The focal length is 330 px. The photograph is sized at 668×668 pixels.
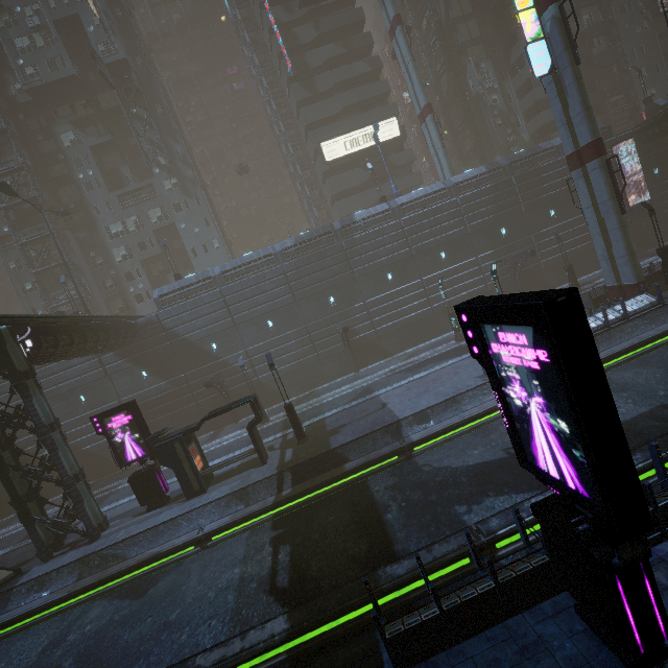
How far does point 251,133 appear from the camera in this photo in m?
65.9

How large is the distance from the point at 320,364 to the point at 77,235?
36.0 metres

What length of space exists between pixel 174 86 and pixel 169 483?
7678 cm

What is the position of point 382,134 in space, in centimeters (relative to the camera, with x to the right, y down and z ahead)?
(612, -2521, 4212)

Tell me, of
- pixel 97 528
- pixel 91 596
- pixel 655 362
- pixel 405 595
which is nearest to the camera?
pixel 405 595

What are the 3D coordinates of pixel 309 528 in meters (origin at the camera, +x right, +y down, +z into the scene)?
(-0.99, 7.83, 13.43)

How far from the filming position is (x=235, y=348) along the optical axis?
3095 cm

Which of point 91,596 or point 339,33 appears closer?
point 91,596

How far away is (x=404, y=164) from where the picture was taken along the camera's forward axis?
43469 mm

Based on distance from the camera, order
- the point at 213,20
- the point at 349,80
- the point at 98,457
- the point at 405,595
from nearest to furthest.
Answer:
the point at 405,595 → the point at 98,457 → the point at 349,80 → the point at 213,20

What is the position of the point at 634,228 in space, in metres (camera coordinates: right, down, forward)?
(30.77, -10.86, 34.25)

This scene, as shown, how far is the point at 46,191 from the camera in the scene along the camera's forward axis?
40.0 metres

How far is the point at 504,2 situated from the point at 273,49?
29.2 metres

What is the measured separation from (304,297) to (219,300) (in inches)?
302

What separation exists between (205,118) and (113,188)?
108 feet

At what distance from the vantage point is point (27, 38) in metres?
37.6

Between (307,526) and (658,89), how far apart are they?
71633 mm

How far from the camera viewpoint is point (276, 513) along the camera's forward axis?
49.5 feet

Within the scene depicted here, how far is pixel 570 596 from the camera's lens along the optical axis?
649cm

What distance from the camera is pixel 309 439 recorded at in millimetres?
19641

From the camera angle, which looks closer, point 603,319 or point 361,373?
point 603,319

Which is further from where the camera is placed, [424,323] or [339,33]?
[339,33]

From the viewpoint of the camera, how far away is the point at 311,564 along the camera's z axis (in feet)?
37.7
